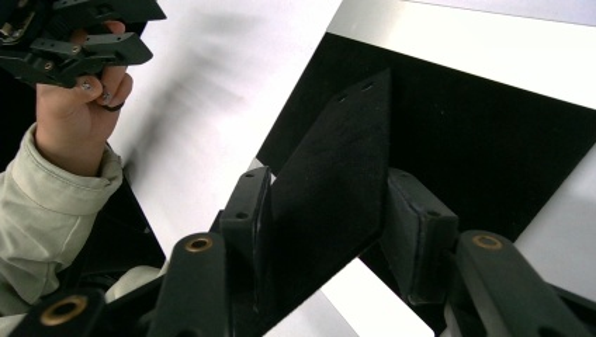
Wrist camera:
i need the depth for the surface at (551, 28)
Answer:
5.0 in.
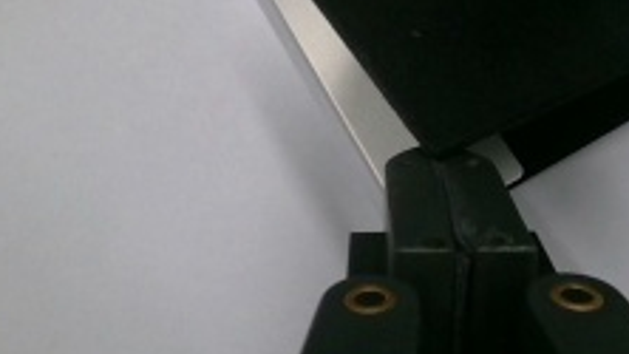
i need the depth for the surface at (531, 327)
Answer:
2.6 in.
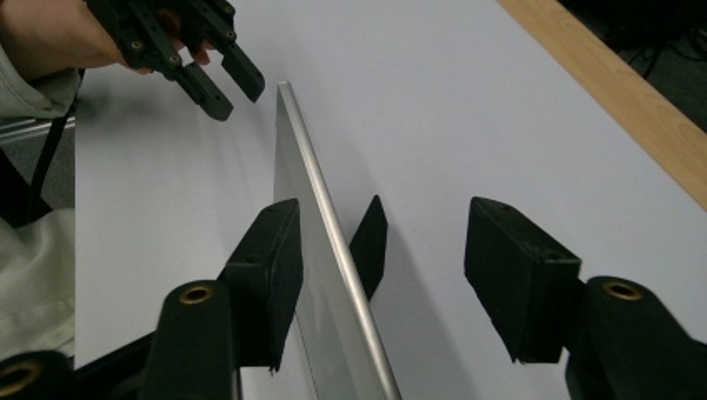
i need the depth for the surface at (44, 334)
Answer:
11.4 in.
